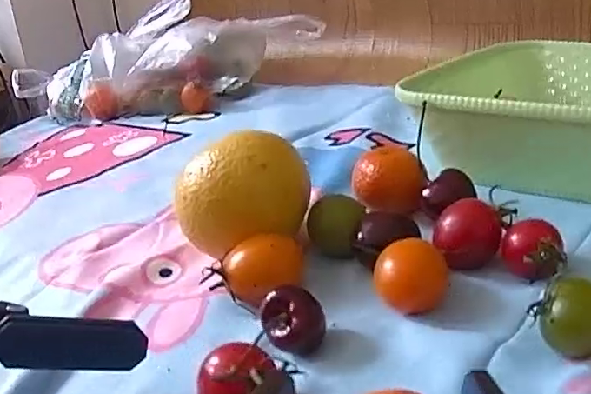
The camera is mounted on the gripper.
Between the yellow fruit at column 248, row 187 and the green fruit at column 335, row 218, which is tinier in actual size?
green fruit
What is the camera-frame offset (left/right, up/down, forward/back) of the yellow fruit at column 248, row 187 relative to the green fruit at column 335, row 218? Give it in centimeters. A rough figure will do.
left by 4; up by 1; back by 1
